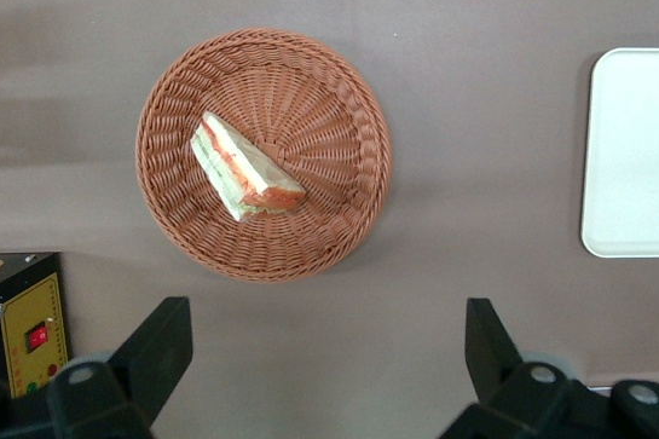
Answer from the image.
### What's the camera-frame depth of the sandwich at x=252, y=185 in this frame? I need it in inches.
18.5 inches.

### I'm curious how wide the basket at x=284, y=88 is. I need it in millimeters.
288 millimeters.

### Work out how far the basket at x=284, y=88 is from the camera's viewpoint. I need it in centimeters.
56.3 centimeters.

